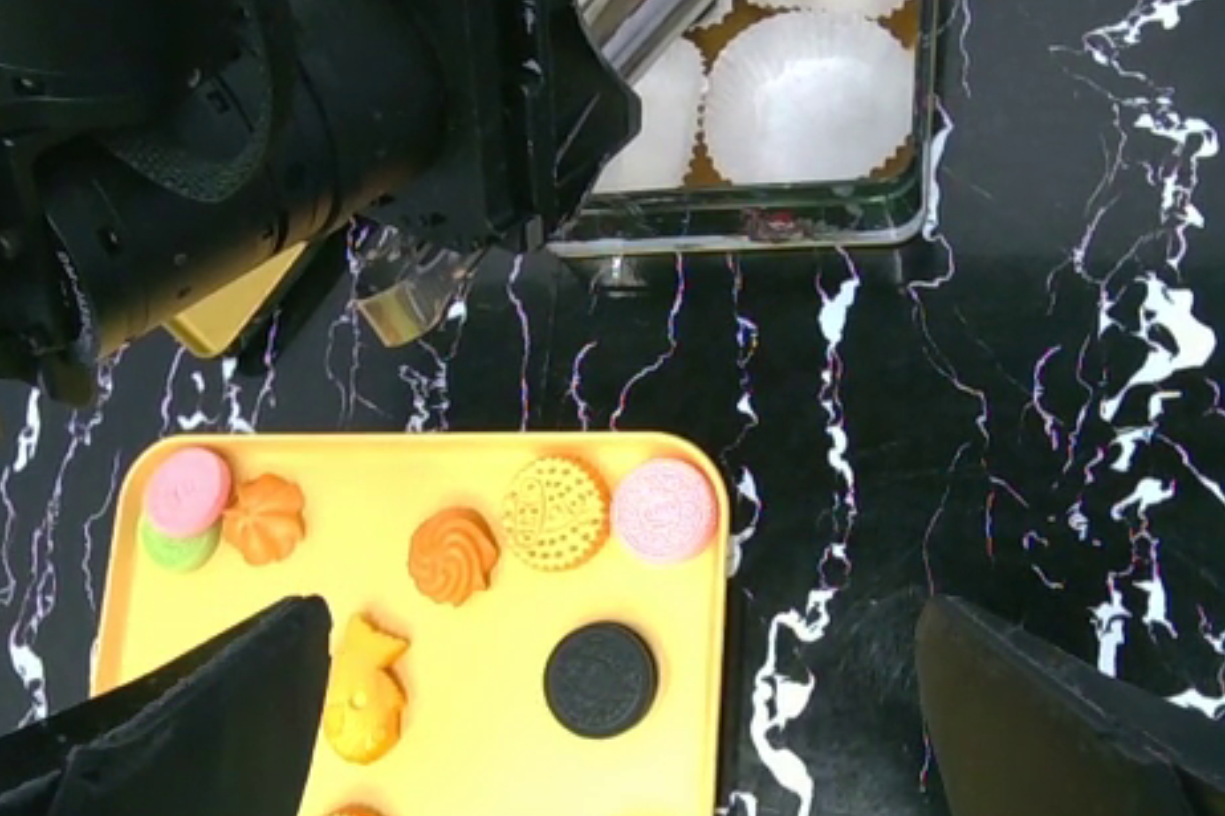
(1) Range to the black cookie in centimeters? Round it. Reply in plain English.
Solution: The black cookie lies at roughly 41 cm from the camera.
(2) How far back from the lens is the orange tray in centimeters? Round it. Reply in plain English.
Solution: The distance between the camera and the orange tray comes out to 44 cm.
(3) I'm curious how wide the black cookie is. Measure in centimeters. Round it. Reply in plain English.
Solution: The true width of the black cookie is 5 cm.
